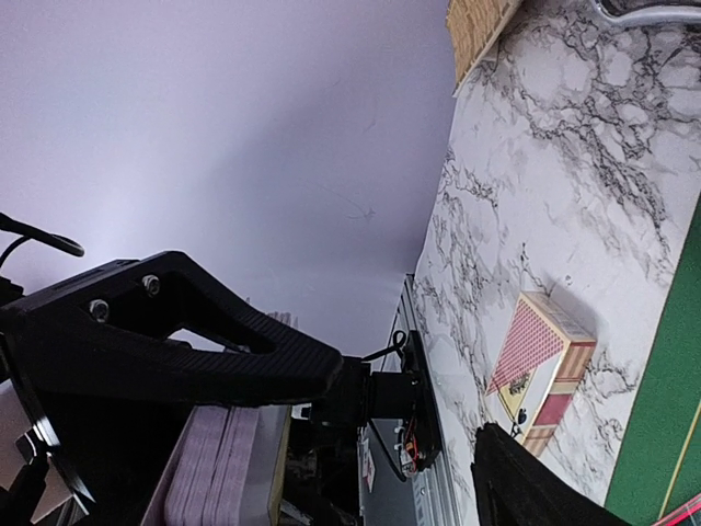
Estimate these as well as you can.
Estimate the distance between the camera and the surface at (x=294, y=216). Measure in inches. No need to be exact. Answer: about 22 inches
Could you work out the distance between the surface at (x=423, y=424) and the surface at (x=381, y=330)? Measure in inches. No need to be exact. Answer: about 12 inches
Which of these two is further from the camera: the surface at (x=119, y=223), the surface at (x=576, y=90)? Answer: the surface at (x=119, y=223)
